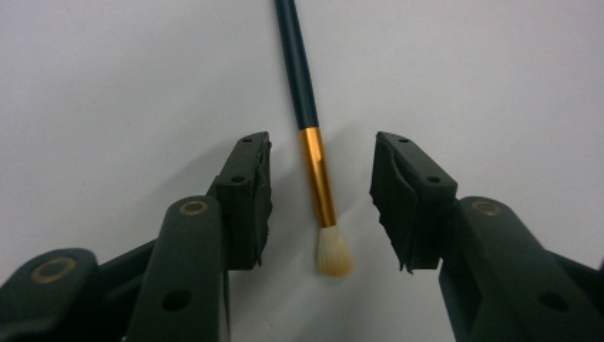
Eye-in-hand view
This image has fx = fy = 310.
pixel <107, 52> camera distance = 4.2 inches
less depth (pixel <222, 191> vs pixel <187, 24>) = pixel <222, 191>
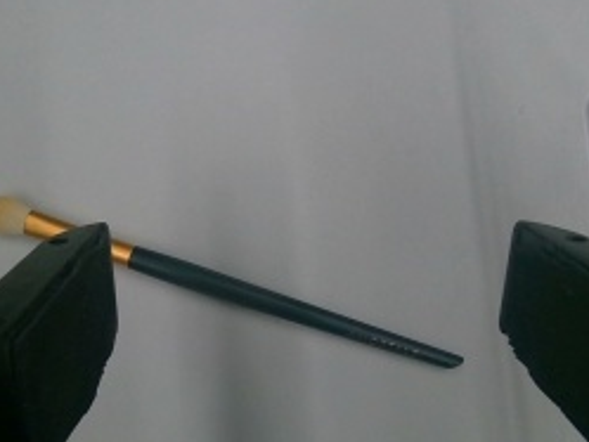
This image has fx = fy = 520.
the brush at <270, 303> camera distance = 6.4 inches
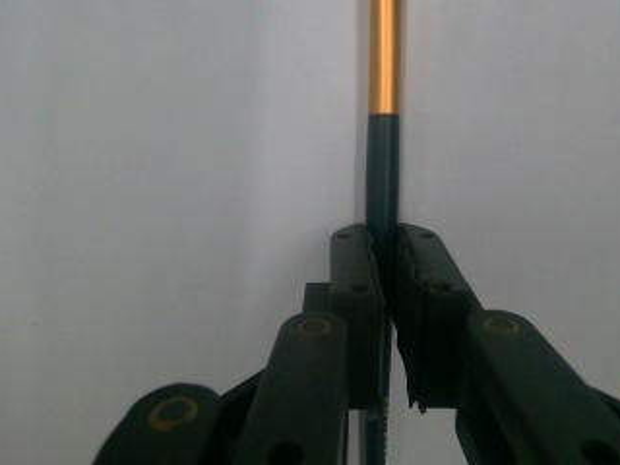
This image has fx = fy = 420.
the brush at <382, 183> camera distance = 3.8 inches
